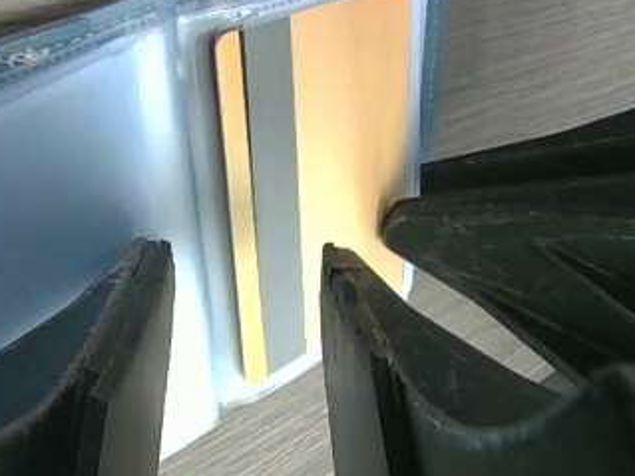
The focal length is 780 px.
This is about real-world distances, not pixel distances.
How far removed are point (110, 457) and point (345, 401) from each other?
0.035m

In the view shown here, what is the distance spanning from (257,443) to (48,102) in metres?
0.124

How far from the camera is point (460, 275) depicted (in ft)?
0.635

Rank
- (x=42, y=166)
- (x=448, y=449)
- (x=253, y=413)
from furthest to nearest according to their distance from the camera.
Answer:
(x=253, y=413), (x=42, y=166), (x=448, y=449)

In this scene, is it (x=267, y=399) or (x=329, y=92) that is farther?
(x=267, y=399)

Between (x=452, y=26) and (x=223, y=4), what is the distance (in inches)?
3.50

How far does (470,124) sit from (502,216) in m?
0.066

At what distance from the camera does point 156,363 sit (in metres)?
0.127

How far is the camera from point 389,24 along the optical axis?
0.568 feet

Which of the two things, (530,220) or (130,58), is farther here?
(530,220)

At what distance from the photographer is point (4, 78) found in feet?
0.389

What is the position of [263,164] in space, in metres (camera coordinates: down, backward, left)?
(-0.015, -0.162, 0.011)

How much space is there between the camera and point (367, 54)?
6.75 inches

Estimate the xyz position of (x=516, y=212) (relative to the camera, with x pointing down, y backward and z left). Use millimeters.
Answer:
(-6, -176, -44)

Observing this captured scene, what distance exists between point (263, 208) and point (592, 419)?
0.129 m

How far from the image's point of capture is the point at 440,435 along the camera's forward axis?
59 mm

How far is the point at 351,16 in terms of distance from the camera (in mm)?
163

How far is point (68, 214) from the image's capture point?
13.3cm

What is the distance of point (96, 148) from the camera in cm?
13.3

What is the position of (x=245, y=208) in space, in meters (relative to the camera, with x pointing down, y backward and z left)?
(-0.006, -0.163, 0.015)

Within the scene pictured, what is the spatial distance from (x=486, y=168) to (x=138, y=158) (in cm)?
9.2

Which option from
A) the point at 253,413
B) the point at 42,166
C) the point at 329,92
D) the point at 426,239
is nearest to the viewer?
the point at 42,166

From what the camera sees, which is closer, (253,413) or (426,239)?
(426,239)
